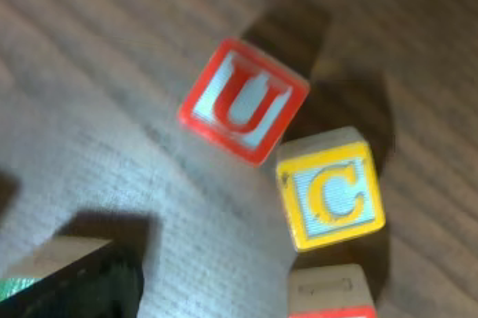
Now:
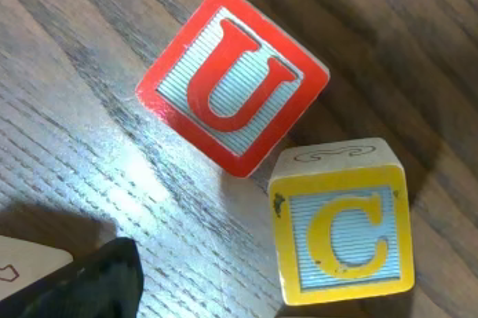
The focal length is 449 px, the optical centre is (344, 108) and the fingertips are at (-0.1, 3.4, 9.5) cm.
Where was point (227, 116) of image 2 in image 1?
[243, 123]
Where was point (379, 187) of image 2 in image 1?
[352, 159]
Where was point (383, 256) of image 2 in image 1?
[361, 206]
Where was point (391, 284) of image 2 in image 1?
[370, 224]
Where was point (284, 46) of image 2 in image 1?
[276, 71]
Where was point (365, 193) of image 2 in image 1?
[344, 164]
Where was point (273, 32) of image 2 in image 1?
[267, 62]
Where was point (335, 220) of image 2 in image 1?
[325, 186]
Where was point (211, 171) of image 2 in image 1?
[229, 167]
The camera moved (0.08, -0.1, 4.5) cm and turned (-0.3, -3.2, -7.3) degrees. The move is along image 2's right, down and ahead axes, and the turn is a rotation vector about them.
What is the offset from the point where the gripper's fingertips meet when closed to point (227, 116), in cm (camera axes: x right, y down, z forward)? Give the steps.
Same point in image 1: (243, 123)
Lens distortion: small
Corrected for the turn = (243, 123) rotated by (0.3, 3.2, 7.3) degrees = (268, 109)
Disparity in x = 268 - 227 = 41 px
Pixels from centre = 268 - 344 = -76 px
Depth = (focal length * move right - pixels from centre * move ahead) / disparity = (449 * 0.08 - (-76) * 4.5) / 41 = (35.92 - (-342)) / 41 = 377.92 / 41 = 9.2 cm
Right of the camera = (x - centre x) * depth / focal length = (227 - 344) * 9.2 / 449 = -2.4 cm
Down from the camera = (y - centre y) * depth / focal length = (116 - 108) * 9.2 / 449 = 0.2 cm
From the fingertips = (right, down, depth) - fingertips = (-2.4, 0.2, 9.2) - (-0.1, 3.4, 9.5) = (-2.3, -3.2, -0.3) cm
Is that point where the fingertips would close? no
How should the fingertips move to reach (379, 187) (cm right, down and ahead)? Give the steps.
Same point in image 1: (352, 159)
Lens distortion: small
Corrected for the turn = (352, 159) rotated by (0.3, 3.2, 7.3) degrees = (371, 159)
Disparity in y = 159 - 187 = -28 px
Pixels from centre = 159 - 108 = 51 px
Depth = (focal length * move down - pixels from centre * move ahead) / disparity = (449 * (-0.1) - 51 * 4.5) / (-28) = (-44.9 - 229.5) / (-28) = -274.4 / (-28) = 9.8 cm
Right of the camera = (x - centre x) * depth / focal length = (379 - 344) * 9.8 / 449 = 0.8 cm
Down from the camera = (y - centre y) * depth / focal length = (187 - 108) * 9.8 / 449 = 1.7 cm
From the fingertips = (right, down, depth) - fingertips = (0.8, 1.7, 9.8) - (-0.1, 3.4, 9.5) = (0.9, -1.7, 0.3) cm
Is that point where the fingertips would close? maybe
